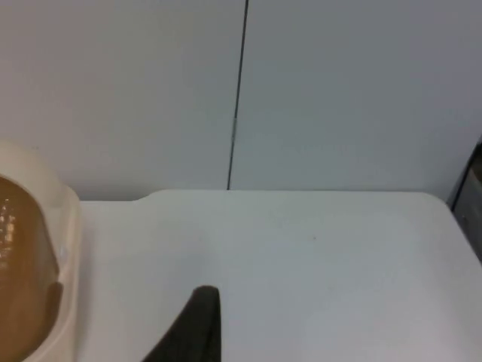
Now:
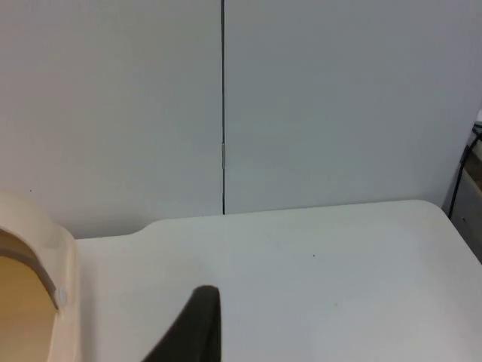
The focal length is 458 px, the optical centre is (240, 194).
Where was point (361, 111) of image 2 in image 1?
[376, 99]
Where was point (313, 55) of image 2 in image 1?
[335, 37]
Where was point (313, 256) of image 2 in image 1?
[313, 239]
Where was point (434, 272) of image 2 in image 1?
[431, 267]
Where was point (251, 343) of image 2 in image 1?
[243, 318]
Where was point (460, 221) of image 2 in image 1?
[461, 219]
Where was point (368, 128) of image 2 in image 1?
[381, 117]
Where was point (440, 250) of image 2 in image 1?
[438, 245]
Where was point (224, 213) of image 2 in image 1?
[228, 188]
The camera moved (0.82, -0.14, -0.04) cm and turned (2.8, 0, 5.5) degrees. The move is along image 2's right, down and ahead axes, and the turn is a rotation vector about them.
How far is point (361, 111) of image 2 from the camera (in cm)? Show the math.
In image 1: (376, 99)
Lens distortion: small
Without the rotation = (376, 99) rotated by (-2.8, 0, -5.5) degrees = (366, 110)
Parallax in x = 366 - 361 = 5 px, too small to triangulate
Depth: about 67.6 cm
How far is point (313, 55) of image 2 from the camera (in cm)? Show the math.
In image 1: (335, 37)
Lens distortion: small
Without the rotation = (335, 37) rotated by (-2.8, 0, -5.5) degrees = (319, 53)
Parallax in x = 319 - 313 = 6 px, too small to triangulate
Depth: about 60.6 cm
